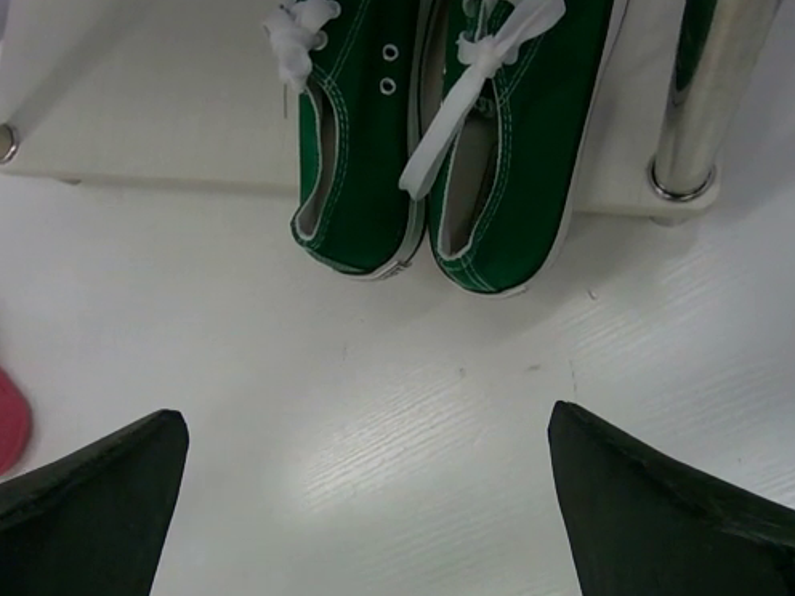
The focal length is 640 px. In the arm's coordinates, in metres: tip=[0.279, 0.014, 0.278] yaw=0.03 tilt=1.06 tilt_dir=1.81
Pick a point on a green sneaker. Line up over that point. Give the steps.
Green sneaker: pixel (536, 15)
Spot straight below the gripper: (529, 426)
Error right in the image ≈ 0.034 m
Error up in the image ≈ 0.161 m
Image right, in the arm's axes = (cos(yaw), sin(yaw)) = (cos(0.03), sin(0.03)) = (1.000, 0.030)
Image up, in the arm's axes = (-sin(yaw), cos(yaw)) = (-0.030, 1.000)
Move = error right · image right + error up · image up = 0.034 · (1.000, 0.030) + 0.161 · (-0.030, 1.000) = (0.029, 0.162) m
New position = tip + move = (0.279, 0.014) + (0.029, 0.162) = (0.308, 0.176) m
Length of the move = √(0.029² + 0.162²) = 0.165 m
Lined up to begin with (within 0.02 m)? 0.165 ≥ 0.02, so no
